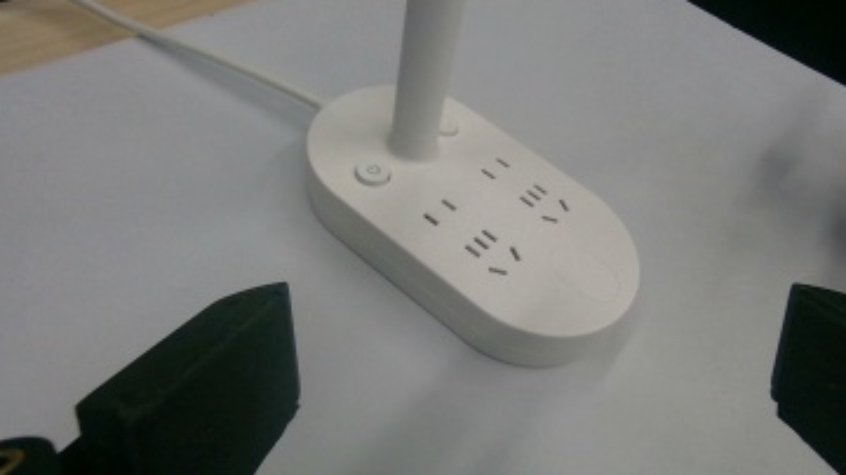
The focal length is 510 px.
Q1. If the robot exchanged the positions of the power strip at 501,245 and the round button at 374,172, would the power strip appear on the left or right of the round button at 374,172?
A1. left

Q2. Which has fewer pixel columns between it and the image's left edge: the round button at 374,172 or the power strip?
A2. the round button

